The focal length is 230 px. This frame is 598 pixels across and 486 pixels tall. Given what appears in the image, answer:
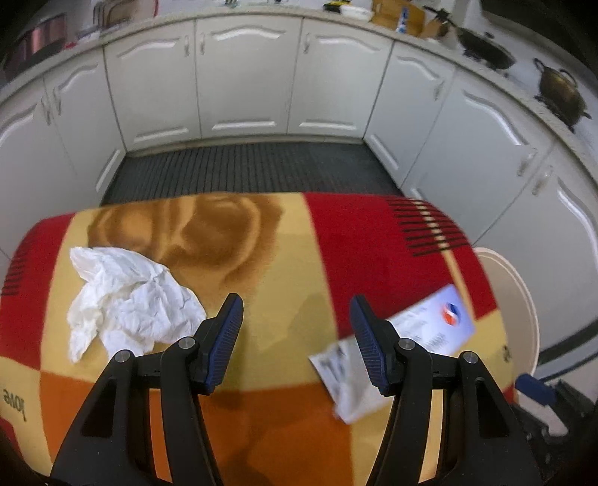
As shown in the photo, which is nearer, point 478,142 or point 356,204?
point 356,204

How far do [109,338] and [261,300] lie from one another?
108mm

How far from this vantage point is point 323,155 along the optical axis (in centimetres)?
116.8

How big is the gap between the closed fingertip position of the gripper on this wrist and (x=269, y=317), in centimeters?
2.3

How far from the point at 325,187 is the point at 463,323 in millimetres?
940

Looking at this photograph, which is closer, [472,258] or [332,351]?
[332,351]

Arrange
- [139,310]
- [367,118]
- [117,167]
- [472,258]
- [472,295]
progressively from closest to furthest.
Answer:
1. [139,310]
2. [472,295]
3. [472,258]
4. [117,167]
5. [367,118]

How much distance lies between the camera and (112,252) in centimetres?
12.2

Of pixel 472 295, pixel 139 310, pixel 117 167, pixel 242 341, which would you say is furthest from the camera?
pixel 117 167

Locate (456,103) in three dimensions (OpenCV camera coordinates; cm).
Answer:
(57.6, -50.7, 55.8)

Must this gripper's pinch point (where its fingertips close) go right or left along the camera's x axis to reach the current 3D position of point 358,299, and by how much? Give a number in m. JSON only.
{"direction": "right", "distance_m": 0.031}

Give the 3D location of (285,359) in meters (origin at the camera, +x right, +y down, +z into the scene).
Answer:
(-0.006, 0.069, 0.127)

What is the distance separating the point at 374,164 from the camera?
3.864ft

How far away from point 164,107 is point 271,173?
655mm

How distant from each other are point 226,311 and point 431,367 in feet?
0.287

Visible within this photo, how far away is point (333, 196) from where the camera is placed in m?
0.216

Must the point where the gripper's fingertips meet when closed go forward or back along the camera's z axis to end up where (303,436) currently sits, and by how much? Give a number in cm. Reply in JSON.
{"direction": "back", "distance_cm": 3.1}

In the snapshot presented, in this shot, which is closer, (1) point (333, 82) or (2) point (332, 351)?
(2) point (332, 351)

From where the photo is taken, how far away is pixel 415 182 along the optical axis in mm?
897

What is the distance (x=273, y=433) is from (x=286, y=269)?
0.111m

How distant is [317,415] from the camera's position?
0.108 meters

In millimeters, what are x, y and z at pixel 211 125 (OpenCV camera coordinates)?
(-430, -610, 1007)

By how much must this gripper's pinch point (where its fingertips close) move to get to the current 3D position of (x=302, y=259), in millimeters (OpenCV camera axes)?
(5, -24, 39)

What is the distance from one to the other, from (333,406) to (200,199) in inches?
7.62

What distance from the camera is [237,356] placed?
0.124 meters

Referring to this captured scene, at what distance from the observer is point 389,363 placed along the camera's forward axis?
68 millimetres

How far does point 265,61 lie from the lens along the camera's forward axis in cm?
78.7
